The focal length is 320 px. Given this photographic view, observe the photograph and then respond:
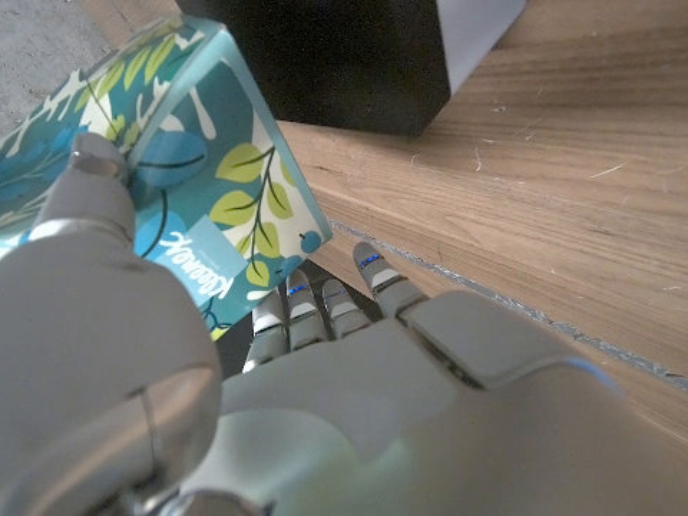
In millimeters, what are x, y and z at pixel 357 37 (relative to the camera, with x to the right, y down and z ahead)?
(4, -75, 123)

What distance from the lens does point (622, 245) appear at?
0.725 ft

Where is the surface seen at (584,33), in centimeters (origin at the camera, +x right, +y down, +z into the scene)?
(10.1, -8.8, 15.6)

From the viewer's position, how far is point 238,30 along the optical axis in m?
0.163

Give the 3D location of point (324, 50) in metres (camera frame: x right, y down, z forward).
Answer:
(-0.009, -0.081, 0.138)

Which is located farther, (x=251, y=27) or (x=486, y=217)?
(x=486, y=217)

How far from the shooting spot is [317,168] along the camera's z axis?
1.397 feet

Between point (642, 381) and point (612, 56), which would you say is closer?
point (612, 56)

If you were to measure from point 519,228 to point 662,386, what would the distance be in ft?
0.558

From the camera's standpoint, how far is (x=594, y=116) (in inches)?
6.99

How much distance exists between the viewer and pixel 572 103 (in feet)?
0.589

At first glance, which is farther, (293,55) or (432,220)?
(432,220)

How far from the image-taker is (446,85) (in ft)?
0.446

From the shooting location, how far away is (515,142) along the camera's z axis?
215mm

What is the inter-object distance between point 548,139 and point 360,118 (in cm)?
11.6

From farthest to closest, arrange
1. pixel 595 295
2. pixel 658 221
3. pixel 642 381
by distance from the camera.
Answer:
pixel 642 381 > pixel 595 295 > pixel 658 221

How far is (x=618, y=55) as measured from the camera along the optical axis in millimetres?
155

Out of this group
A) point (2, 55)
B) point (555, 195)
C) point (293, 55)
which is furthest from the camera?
point (2, 55)

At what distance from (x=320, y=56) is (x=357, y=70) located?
0.020 meters

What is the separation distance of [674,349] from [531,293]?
0.089 m

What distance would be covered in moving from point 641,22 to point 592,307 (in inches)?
7.73

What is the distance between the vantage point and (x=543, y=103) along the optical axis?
18.8 centimetres

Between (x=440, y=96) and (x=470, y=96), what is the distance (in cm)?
8.9
